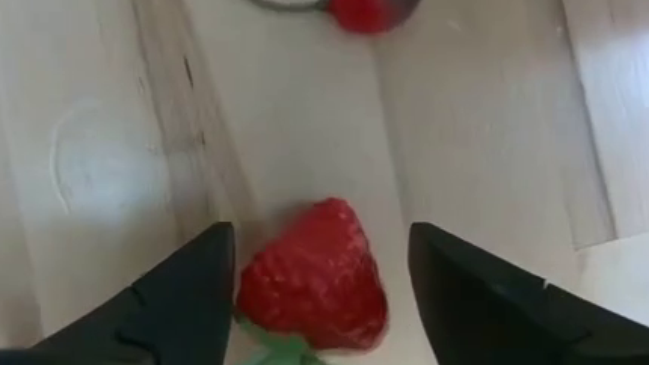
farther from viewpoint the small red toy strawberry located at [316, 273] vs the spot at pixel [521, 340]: the small red toy strawberry located at [316, 273]
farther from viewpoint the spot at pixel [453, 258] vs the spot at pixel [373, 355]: the spot at pixel [373, 355]
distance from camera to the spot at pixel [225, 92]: 116 millimeters
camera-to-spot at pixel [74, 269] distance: 111 millimeters
